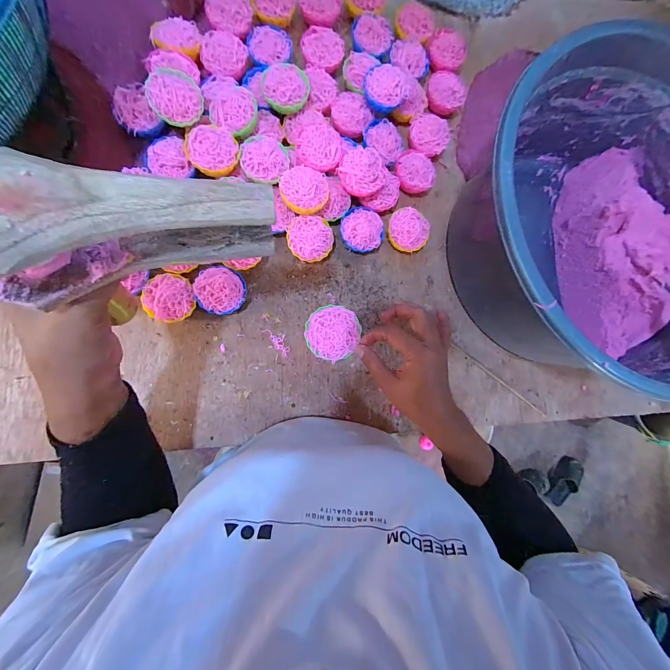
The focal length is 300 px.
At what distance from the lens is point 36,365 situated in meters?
0.206

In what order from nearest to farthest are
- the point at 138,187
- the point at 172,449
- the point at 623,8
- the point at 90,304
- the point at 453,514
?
the point at 138,187 < the point at 90,304 < the point at 453,514 < the point at 172,449 < the point at 623,8

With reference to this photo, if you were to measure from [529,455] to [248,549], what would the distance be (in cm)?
148.3

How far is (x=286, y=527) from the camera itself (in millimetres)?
228

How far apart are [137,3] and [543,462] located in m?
1.795

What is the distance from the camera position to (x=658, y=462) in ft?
4.355

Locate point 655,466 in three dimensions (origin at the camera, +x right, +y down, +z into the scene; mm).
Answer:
(1403, 577, 1327)

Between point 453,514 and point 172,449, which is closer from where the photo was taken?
point 453,514

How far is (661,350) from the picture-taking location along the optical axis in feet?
1.309

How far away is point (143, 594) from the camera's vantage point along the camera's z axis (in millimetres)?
187

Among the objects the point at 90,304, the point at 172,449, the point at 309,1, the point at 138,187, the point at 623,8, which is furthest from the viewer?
the point at 623,8

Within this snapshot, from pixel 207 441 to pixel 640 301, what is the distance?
0.587 metres

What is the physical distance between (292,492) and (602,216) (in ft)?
1.691

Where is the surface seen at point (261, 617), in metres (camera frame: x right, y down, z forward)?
(-0.044, 0.168, 0.180)

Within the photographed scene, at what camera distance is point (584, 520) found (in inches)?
51.42

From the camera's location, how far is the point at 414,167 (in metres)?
0.425

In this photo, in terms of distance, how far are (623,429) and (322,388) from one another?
1609 millimetres

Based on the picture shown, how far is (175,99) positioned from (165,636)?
491mm

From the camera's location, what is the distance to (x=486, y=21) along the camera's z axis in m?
0.495

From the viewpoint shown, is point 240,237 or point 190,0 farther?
point 190,0

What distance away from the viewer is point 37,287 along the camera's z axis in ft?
0.573

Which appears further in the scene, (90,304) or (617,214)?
(617,214)

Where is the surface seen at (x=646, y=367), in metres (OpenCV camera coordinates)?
(0.387, 0.040, 0.377)
